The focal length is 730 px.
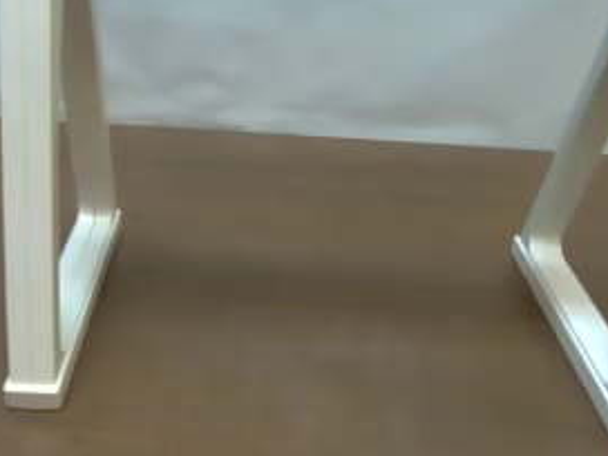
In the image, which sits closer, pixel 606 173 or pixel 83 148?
pixel 83 148

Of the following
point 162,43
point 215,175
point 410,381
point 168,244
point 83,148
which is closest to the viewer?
point 410,381

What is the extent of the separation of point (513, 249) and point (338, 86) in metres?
0.21

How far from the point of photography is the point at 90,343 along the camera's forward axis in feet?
1.23

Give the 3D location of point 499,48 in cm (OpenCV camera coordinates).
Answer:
(16.0, -14.8, 61.0)

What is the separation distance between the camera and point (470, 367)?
389 millimetres

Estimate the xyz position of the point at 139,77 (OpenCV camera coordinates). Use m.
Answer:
(-0.138, -0.126, 0.604)

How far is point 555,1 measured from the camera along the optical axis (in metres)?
0.59

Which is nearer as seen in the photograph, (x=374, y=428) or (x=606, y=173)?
(x=374, y=428)

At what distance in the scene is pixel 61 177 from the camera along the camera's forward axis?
20.51 inches

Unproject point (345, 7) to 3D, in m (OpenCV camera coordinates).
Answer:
(0.033, -0.177, 0.589)

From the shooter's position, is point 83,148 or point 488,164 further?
point 488,164

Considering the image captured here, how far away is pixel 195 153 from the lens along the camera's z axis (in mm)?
581

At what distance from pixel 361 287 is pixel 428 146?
231mm

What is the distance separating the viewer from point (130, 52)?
1.949 feet

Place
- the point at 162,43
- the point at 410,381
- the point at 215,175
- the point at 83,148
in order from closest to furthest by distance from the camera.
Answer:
the point at 410,381 < the point at 83,148 < the point at 215,175 < the point at 162,43

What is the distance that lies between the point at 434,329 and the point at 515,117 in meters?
0.29

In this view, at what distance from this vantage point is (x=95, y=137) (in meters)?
0.41

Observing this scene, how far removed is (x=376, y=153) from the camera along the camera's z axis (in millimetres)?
612

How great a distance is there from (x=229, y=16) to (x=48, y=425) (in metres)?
0.37

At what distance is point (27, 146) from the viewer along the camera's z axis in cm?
29.3

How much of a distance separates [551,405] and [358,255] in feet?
0.50

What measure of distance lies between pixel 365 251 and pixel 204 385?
163mm
